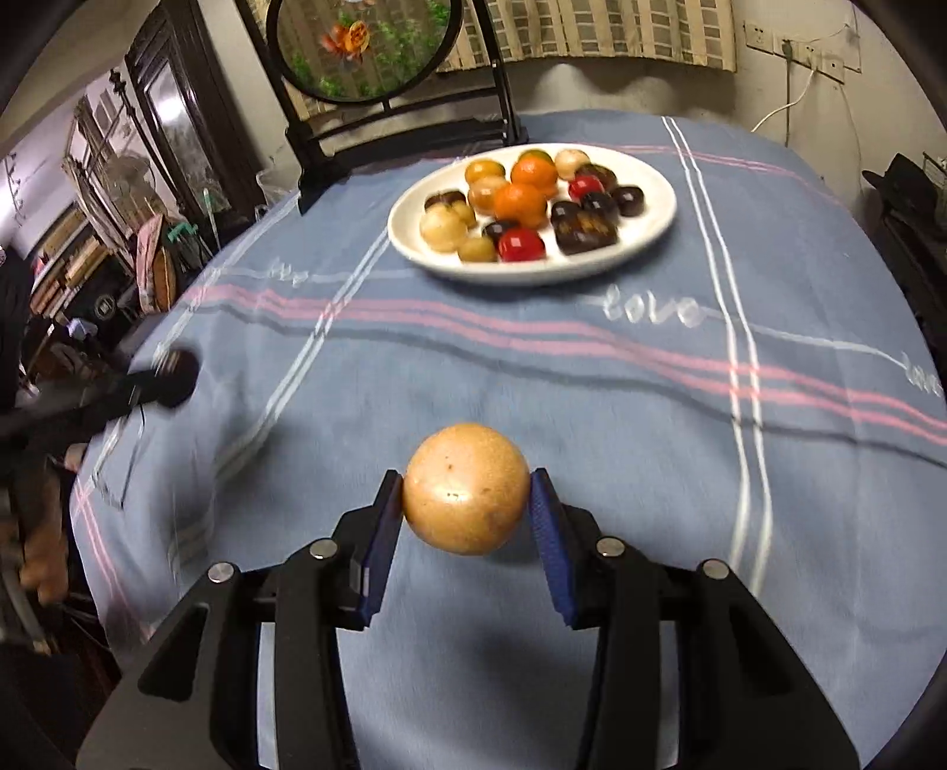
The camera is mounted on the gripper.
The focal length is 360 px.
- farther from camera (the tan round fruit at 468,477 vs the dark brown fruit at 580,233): The dark brown fruit.
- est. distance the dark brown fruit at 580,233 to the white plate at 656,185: 5 inches.
